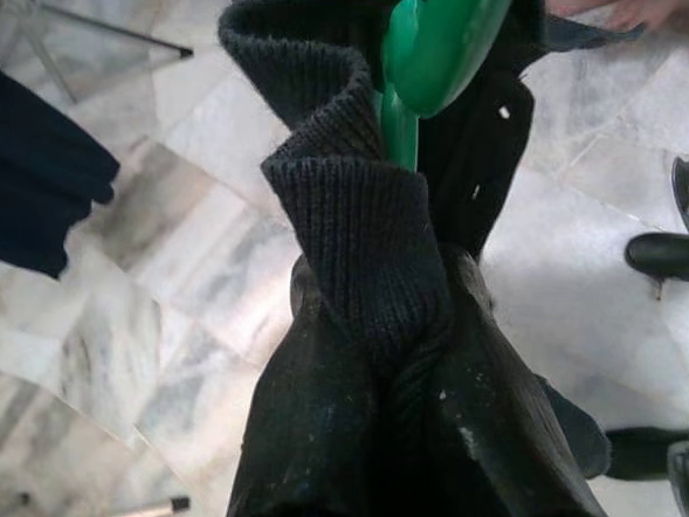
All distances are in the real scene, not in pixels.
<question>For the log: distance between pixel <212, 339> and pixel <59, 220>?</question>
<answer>Around 387mm</answer>
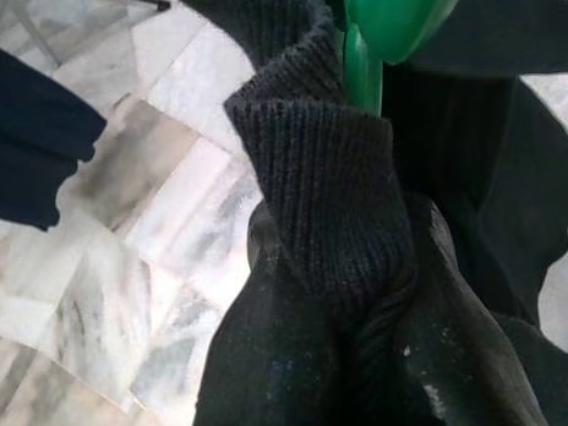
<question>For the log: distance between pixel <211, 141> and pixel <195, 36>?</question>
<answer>Around 265mm</answer>
